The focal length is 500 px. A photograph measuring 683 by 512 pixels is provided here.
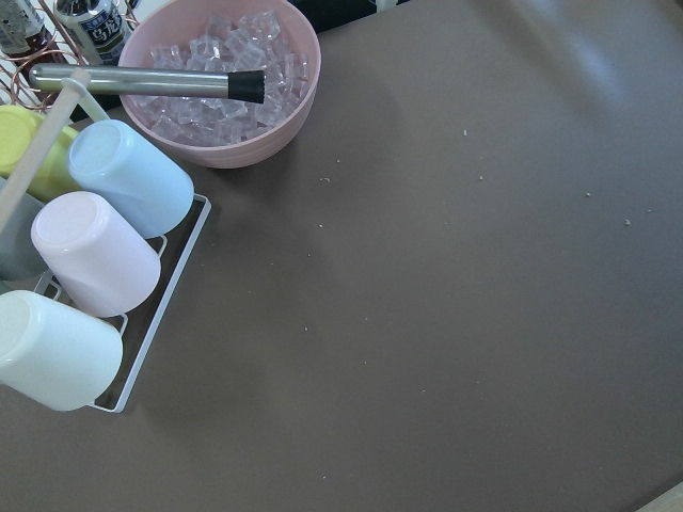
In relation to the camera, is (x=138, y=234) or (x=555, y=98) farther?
(x=555, y=98)

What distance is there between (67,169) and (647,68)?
616mm

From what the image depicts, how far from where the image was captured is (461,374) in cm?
46.6

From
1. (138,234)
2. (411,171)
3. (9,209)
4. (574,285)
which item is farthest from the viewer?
(411,171)

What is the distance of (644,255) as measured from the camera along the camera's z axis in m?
0.499

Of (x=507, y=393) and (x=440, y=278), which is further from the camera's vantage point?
(x=440, y=278)

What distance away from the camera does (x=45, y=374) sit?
1.132 feet

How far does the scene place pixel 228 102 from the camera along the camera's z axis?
0.500 metres

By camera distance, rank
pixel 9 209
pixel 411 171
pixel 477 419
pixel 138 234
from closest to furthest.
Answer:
pixel 9 209 < pixel 138 234 < pixel 477 419 < pixel 411 171

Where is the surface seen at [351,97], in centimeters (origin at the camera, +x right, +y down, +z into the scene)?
(1.1, -18.5, 57.0)

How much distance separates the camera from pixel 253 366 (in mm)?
474

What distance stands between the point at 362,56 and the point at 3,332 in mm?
461

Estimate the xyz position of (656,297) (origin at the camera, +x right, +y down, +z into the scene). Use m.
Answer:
(0.308, 0.037, 0.485)

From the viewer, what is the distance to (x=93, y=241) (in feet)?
1.181

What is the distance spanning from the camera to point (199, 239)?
1.705ft

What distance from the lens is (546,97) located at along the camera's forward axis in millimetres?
560

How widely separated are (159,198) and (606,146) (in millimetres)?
463

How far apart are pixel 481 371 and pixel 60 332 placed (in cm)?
35.3

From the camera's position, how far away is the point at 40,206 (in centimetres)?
41.3

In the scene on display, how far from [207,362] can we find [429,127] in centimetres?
34.3

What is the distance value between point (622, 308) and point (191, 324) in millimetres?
422

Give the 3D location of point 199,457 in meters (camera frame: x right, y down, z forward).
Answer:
(-0.129, 0.179, 0.447)

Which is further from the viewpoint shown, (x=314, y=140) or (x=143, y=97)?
(x=314, y=140)
